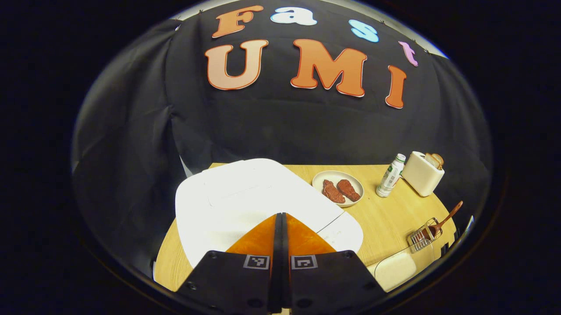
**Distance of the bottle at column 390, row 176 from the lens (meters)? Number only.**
0.376

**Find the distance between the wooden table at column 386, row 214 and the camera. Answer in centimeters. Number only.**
33.9

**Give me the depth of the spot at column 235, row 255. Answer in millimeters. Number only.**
65

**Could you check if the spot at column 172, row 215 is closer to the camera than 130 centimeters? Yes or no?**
Yes.

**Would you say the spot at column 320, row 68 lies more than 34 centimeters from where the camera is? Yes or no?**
Yes.

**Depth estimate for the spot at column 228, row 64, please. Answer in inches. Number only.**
18.7

